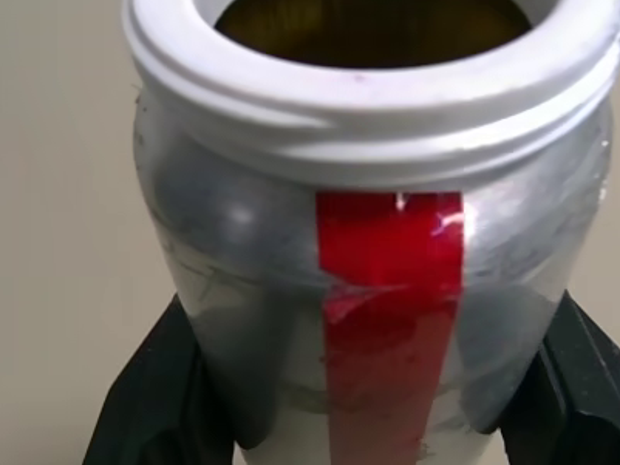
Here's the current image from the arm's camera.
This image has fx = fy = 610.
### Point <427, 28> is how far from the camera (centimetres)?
Maybe 8.1 cm.

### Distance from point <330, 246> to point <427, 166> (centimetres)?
It's about 1.1 cm.

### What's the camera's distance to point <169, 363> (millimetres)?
That's 86 mm.

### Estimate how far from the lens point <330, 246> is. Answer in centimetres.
5.5 cm.

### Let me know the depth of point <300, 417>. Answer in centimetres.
I'd say 7.7 cm.

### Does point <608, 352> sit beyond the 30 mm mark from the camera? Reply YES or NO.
YES

